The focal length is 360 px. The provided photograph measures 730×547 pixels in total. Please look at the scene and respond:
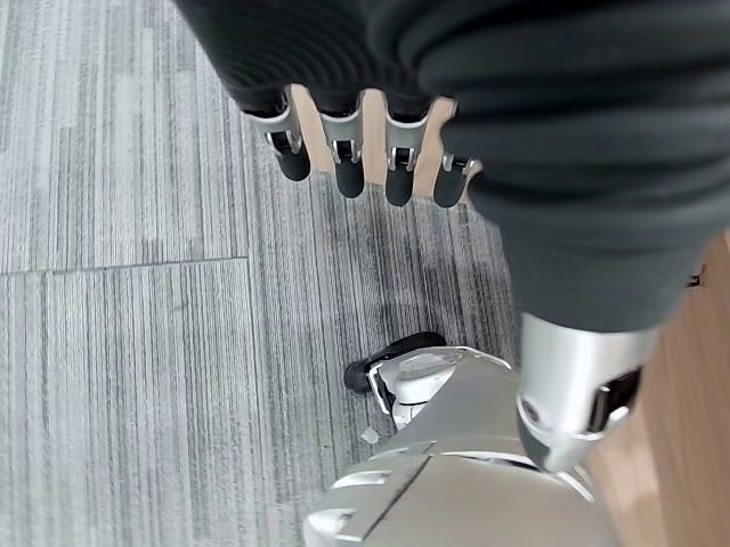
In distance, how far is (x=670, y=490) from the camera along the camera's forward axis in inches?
21.95

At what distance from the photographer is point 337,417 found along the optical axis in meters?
0.605

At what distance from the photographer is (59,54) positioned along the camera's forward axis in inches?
26.39

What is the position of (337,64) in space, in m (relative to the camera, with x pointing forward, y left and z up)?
(0.075, 0.008, 0.048)

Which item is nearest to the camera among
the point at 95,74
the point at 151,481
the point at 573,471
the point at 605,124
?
the point at 605,124

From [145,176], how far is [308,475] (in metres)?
0.596

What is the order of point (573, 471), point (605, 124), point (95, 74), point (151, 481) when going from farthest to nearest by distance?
1. point (95, 74)
2. point (151, 481)
3. point (573, 471)
4. point (605, 124)

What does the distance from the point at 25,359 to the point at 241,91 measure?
0.742 metres

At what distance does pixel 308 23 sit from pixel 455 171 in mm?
95

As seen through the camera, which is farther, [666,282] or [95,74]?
[95,74]

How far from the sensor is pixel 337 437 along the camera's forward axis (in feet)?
1.970

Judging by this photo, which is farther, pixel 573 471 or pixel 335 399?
pixel 335 399

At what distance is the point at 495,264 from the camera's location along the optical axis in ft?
2.196

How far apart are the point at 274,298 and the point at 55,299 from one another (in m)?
0.364

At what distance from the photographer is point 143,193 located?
641 mm

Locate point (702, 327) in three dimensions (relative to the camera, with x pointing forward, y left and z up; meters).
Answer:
(0.604, -0.554, -0.059)

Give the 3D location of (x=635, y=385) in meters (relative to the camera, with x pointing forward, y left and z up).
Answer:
(0.080, -0.059, -0.021)

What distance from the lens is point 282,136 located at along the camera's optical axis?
14.4 centimetres

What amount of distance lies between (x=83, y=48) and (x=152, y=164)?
0.277 m

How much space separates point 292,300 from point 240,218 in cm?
17.7

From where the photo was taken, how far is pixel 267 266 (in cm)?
63.6

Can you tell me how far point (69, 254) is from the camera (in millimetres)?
619

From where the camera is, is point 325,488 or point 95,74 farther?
point 95,74
